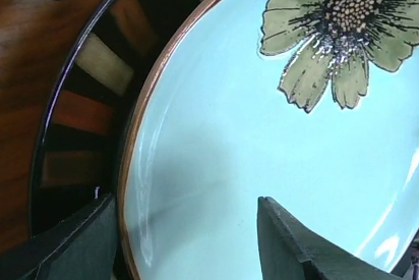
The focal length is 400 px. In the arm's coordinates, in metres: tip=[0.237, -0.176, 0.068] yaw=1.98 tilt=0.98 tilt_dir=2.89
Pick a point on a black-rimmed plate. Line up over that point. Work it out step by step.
Black-rimmed plate: pixel (96, 84)
Where the gripper would land: (167, 196)
Offset right in the image ≈ -0.029 m
Offset up in the image ≈ 0.044 m
Image right, in the arm's axes = (cos(yaw), sin(yaw)) = (cos(1.98), sin(1.98)) = (-0.398, 0.917)
Image up, in the arm's axes = (-sin(yaw), cos(yaw)) = (-0.917, -0.398)
Move = offset right · image right + offset up · image up = -0.029 · (-0.398, 0.917) + 0.044 · (-0.917, -0.398) = (-0.029, -0.044) m
Goal = tip + move = (0.237, -0.176) + (-0.029, -0.044) = (0.208, -0.220) m
Length of the move = √((-0.029)² + (-0.044)²) = 0.053 m
Lined up before the move (within 0.02 m)? 0.053 ≥ 0.02, so no
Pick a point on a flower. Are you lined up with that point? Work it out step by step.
Flower: pixel (312, 73)
Where the gripper would land: (167, 196)
Offset right in the image ≈ 0.074 m
Offset up in the image ≈ 0.050 m
Image right, in the arm's axes = (cos(yaw), sin(yaw)) = (cos(1.98), sin(1.98)) = (-0.398, 0.917)
Image up, in the arm's axes = (-sin(yaw), cos(yaw)) = (-0.917, -0.398)
Move = offset right · image right + offset up · image up = 0.074 · (-0.398, 0.917) + 0.050 · (-0.917, -0.398) = (-0.075, 0.048) m
Goal = tip + move = (0.237, -0.176) + (-0.075, 0.048) = (0.162, -0.128) m
Length of the move = √((-0.075)² + 0.048²) = 0.089 m
Lined up (within 0.02 m)? 0.089 ≥ 0.02, so no
